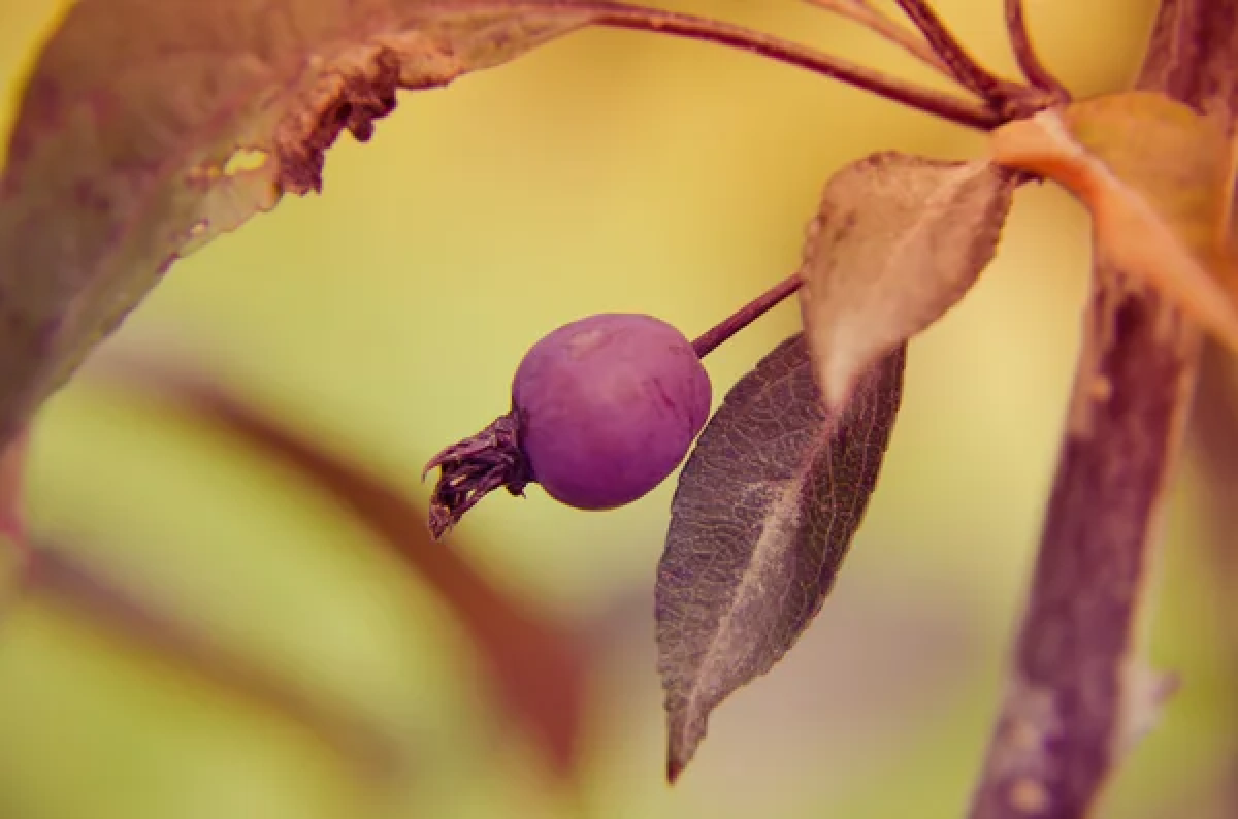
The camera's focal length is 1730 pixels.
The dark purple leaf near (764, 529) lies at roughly 10.2 cm from the camera.
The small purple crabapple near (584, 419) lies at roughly 9.5 cm from the camera.
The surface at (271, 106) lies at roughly 9.3 cm from the camera.
